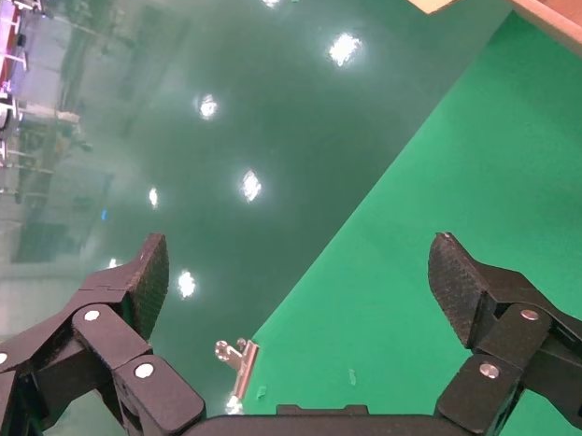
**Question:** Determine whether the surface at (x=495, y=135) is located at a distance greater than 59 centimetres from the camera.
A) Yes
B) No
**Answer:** B

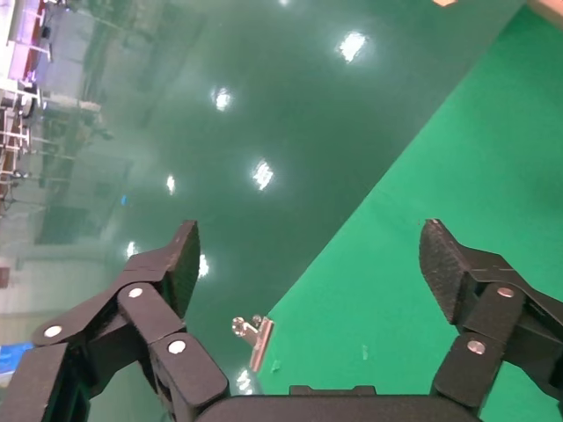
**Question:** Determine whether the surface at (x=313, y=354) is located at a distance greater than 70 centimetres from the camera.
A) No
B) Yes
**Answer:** A

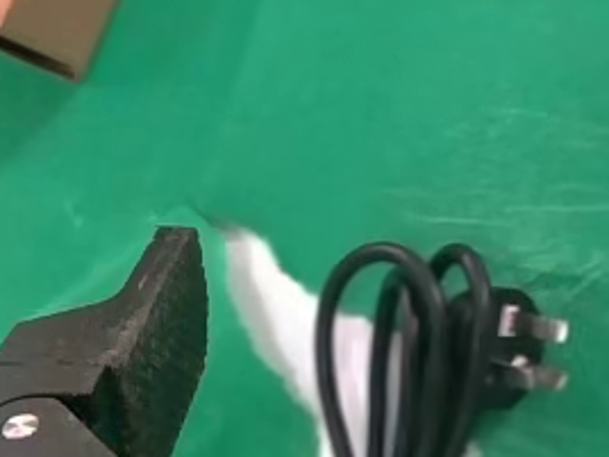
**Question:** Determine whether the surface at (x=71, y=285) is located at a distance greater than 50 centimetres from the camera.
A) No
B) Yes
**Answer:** A

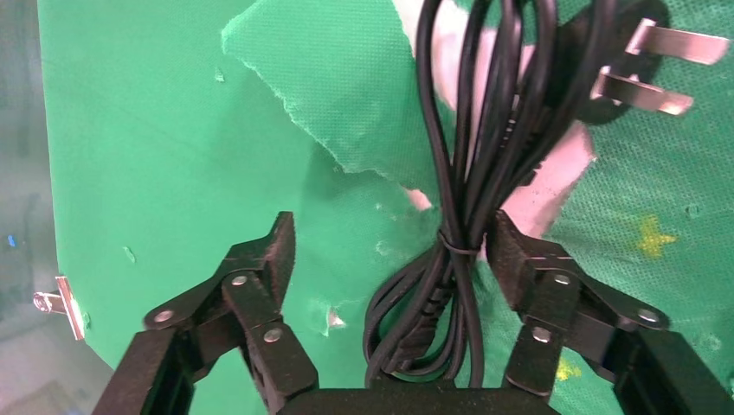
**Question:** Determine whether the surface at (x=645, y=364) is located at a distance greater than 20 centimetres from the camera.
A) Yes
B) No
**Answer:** B

